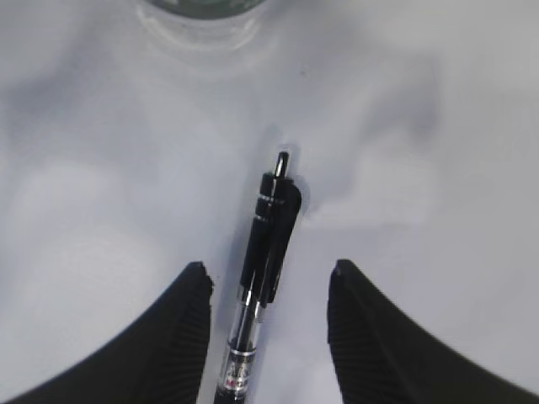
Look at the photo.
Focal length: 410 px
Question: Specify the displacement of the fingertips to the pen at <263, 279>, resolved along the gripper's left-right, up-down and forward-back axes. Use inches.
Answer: Measured from the fingertips in the gripper frame, the pen at <263, 279> lies 0.0 inches to the left, 0.9 inches down and 1.0 inches forward.

